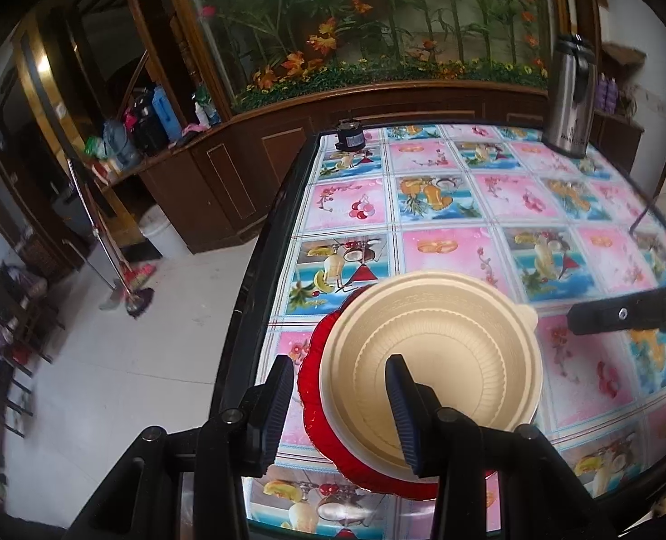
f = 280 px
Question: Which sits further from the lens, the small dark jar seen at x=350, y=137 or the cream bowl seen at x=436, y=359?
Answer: the small dark jar

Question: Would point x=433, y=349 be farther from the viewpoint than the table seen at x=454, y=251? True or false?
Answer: false

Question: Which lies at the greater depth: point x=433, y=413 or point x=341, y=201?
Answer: point x=341, y=201

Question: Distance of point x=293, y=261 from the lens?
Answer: about 39.0 cm

